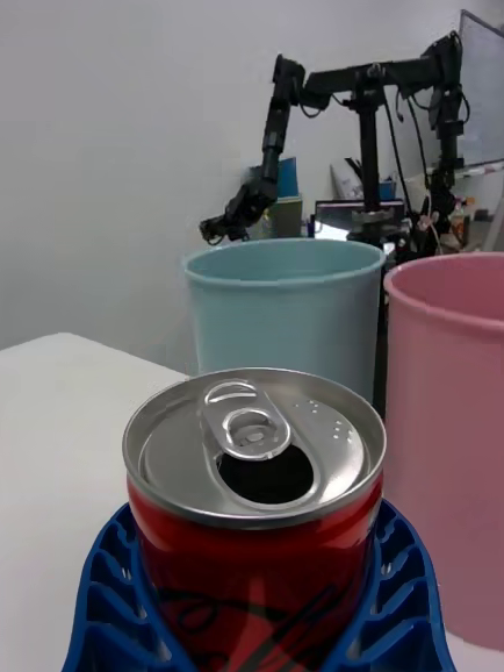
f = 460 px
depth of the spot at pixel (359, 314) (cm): 33
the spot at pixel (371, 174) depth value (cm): 86
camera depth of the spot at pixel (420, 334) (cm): 24
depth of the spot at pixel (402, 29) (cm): 279
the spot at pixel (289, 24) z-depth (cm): 201
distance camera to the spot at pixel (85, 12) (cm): 134
